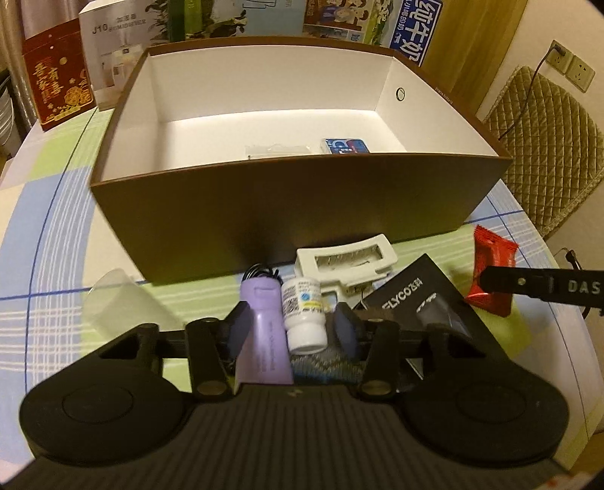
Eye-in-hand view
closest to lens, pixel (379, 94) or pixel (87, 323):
Pixel (87, 323).
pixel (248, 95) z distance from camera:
34.2 centimeters.
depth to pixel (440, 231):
28.7 centimeters.
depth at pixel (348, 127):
37.8 centimeters.
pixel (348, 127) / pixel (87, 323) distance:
39.6 centimeters.
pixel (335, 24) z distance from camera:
38.5 centimeters.
